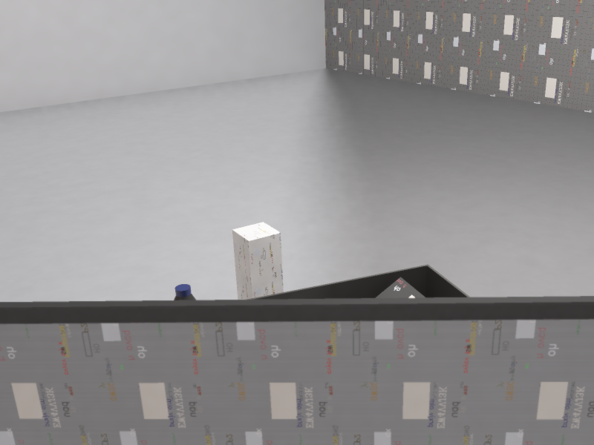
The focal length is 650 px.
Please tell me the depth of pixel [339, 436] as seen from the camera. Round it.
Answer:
The depth at pixel [339, 436] is 35 cm.
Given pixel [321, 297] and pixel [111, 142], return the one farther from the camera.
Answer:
For pixel [321, 297] versus pixel [111, 142], the deeper object is pixel [111, 142].
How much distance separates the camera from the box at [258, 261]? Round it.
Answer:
Seen from the camera, the box at [258, 261] lies at a depth of 126 cm.
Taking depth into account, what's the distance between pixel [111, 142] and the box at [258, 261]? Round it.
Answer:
Measured point to point, pixel [111, 142] and the box at [258, 261] are 180 cm apart.
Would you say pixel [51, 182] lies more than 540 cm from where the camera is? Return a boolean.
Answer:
false
